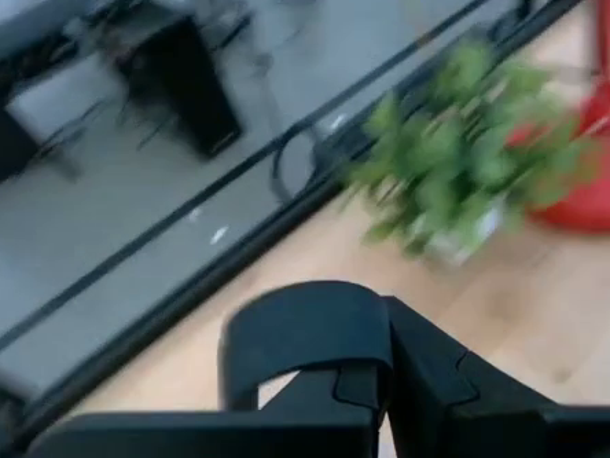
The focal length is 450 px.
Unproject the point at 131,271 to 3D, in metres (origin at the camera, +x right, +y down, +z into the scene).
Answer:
(-0.619, 0.153, 1.624)

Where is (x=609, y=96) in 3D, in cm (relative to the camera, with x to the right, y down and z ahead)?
(23.9, -10.4, 33.4)

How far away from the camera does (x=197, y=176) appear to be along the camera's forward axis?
1886 mm

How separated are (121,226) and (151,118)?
27.28 inches

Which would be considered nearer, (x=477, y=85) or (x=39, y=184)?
(x=477, y=85)

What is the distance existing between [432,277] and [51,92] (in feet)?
9.541

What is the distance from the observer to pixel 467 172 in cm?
26.7

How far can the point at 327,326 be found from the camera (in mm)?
78

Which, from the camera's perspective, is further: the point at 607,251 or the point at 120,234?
the point at 120,234

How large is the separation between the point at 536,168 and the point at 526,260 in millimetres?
119

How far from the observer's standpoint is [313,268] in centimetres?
40.3

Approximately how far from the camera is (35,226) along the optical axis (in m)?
1.933

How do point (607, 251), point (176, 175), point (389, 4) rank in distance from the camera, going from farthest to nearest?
1. point (389, 4)
2. point (176, 175)
3. point (607, 251)

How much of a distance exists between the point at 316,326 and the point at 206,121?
1808mm

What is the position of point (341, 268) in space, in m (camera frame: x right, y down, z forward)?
(0.033, 0.036, 0.395)

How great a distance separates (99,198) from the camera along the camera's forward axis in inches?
76.62

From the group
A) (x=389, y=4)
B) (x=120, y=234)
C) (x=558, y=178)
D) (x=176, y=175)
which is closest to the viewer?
(x=558, y=178)

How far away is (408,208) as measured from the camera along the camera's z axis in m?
0.293

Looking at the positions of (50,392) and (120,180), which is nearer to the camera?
(50,392)

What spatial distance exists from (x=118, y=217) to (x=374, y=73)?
4.340 feet

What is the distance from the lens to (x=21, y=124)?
2104 mm

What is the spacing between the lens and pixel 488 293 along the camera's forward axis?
0.345 meters

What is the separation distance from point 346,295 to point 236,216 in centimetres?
161.3
